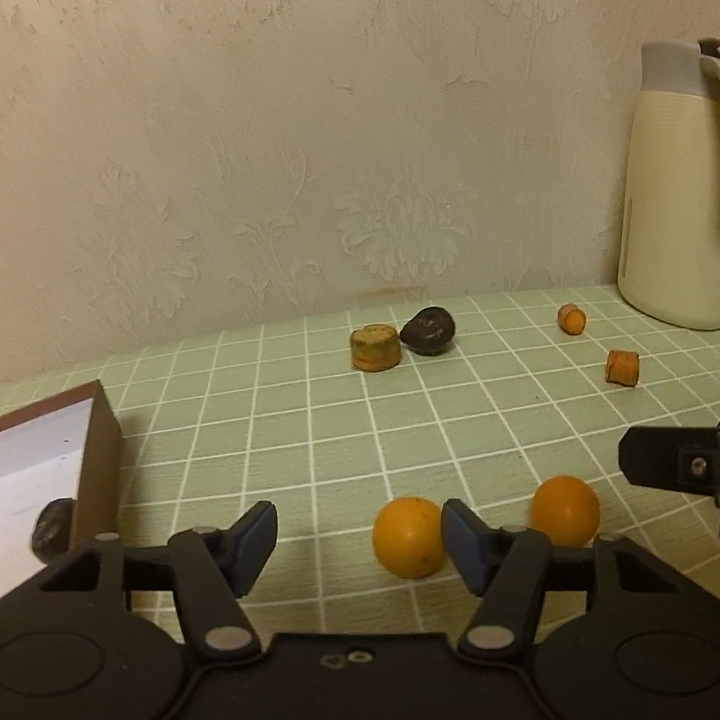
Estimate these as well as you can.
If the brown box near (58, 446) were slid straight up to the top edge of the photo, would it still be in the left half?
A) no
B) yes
B
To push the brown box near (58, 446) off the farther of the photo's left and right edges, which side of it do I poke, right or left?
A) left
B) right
A
